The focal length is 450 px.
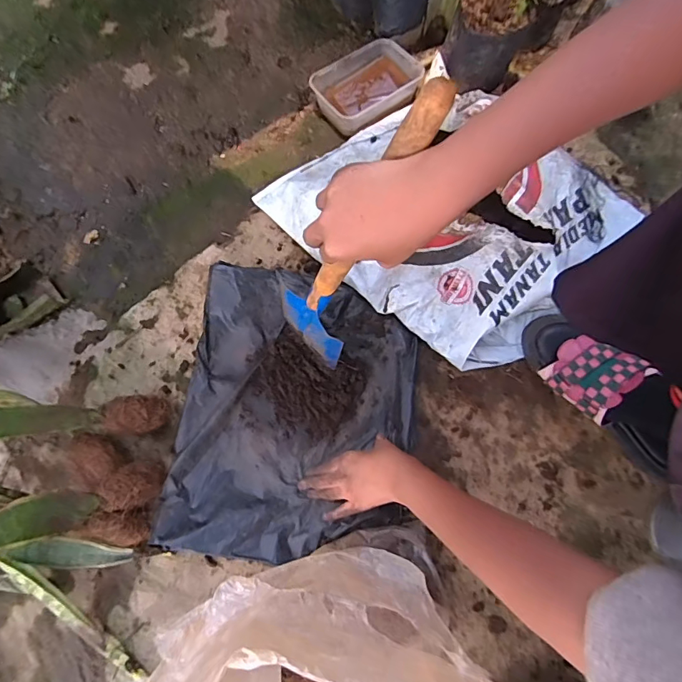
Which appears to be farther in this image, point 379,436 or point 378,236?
point 379,436

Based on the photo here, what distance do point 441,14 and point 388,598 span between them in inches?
35.78

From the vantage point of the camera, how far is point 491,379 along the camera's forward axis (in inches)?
25.89

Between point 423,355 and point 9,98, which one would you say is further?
point 9,98

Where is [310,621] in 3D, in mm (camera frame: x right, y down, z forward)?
(-24, 222, 359)

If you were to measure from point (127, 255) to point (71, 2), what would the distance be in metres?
0.597

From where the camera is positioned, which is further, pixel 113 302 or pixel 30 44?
pixel 30 44

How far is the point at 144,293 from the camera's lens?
27.76 inches

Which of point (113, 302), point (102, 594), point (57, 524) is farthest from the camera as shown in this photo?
point (113, 302)

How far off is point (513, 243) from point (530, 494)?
1.130ft

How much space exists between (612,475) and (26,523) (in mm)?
722

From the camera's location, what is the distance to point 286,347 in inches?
26.00

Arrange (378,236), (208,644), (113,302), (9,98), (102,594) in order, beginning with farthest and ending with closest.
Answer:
(9,98), (113,302), (102,594), (208,644), (378,236)

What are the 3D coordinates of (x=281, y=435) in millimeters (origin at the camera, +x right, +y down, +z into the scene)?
(-84, 134, 641)

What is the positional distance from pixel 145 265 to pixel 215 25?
20.54 inches

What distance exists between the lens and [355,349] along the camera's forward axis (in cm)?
66.5

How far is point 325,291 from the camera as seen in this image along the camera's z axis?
0.465 m

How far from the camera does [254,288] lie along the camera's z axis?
25.65 inches

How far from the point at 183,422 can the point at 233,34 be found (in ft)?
2.431

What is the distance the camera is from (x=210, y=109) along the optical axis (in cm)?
81.7

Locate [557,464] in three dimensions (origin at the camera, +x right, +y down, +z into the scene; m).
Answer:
(0.297, 0.169, 0.623)

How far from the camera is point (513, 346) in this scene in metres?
0.658

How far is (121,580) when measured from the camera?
60.1cm
